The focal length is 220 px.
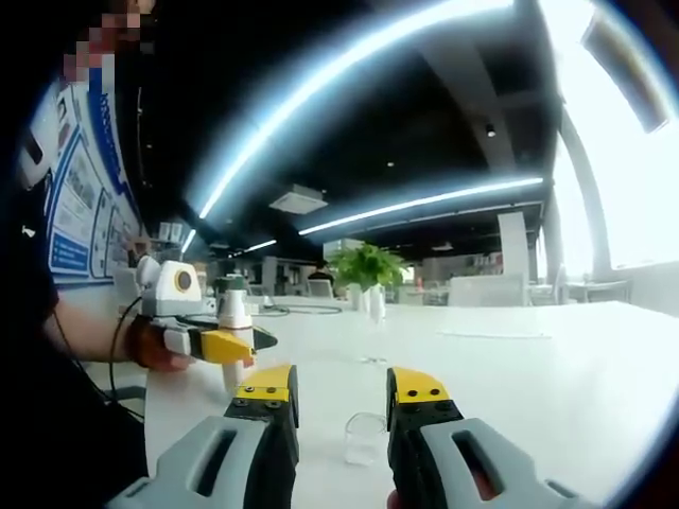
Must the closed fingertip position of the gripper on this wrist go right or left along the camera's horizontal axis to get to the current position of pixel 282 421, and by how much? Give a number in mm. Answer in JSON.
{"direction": "left", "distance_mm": 33}

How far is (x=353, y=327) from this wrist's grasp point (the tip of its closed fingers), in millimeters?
535

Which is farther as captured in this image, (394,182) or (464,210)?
(464,210)

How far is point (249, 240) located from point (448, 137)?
16.887 feet

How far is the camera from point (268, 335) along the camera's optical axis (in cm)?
20.0

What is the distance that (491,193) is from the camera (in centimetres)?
360.7

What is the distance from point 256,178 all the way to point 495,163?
153.50 inches

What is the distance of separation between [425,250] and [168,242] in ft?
21.053

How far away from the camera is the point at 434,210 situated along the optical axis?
14.778 ft

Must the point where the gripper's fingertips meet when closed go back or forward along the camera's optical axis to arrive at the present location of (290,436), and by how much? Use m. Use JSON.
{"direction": "back", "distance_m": 0.072}

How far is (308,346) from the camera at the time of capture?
0.422m

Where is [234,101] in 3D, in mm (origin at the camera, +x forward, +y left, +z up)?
(1799, 1278, 1804)

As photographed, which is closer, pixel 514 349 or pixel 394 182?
pixel 514 349

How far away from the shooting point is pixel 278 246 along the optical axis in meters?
5.634

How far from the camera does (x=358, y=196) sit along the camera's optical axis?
405.6 centimetres

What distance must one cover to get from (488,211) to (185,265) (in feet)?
17.877

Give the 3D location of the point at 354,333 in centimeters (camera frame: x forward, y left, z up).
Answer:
(56.0, -1.5, -18.3)

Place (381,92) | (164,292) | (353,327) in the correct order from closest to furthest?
(164,292) < (353,327) < (381,92)

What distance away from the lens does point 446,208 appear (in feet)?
14.337

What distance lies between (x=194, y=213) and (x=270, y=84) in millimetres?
3835

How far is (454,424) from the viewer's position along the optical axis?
5.3cm

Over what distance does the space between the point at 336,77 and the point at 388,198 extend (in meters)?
2.647

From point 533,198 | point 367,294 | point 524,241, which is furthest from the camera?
point 524,241

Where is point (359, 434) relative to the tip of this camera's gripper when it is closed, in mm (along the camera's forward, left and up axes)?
(18, 3, -86)

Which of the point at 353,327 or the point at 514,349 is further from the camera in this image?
the point at 353,327

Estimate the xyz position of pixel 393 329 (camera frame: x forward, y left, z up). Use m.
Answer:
(0.610, -0.124, -0.189)

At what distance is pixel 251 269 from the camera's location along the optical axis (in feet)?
18.154
